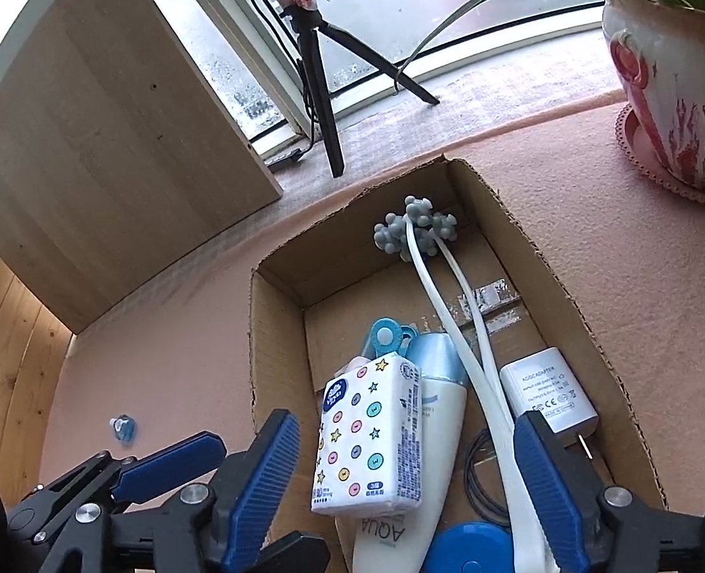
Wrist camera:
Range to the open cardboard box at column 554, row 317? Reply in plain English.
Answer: The estimated depth of the open cardboard box at column 554, row 317 from the camera is 17.7 centimetres.
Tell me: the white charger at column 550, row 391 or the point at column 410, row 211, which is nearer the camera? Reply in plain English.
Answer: The white charger at column 550, row 391 and the point at column 410, row 211 differ in depth, and the closer of them is the white charger at column 550, row 391.
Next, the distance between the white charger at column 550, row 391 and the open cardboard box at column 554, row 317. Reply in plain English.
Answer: The white charger at column 550, row 391 and the open cardboard box at column 554, row 317 sit about 3.8 centimetres from each other.
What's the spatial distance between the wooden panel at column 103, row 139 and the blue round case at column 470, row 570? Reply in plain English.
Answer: Measured in 3D, the distance from the wooden panel at column 103, row 139 to the blue round case at column 470, row 570 is 55.3 centimetres.
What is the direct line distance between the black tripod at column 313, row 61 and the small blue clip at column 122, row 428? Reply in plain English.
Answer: A string stretched from the black tripod at column 313, row 61 to the small blue clip at column 122, row 428 would measure 43.4 centimetres.
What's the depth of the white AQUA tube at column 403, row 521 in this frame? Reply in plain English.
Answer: Along the camera's viewing axis, the white AQUA tube at column 403, row 521 is 15.9 centimetres out.
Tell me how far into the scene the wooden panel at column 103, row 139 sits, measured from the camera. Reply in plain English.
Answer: Measured from the camera, the wooden panel at column 103, row 139 is 40.0 centimetres away.
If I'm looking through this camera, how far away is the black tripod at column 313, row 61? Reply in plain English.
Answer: The camera depth at the black tripod at column 313, row 61 is 35.6 centimetres.
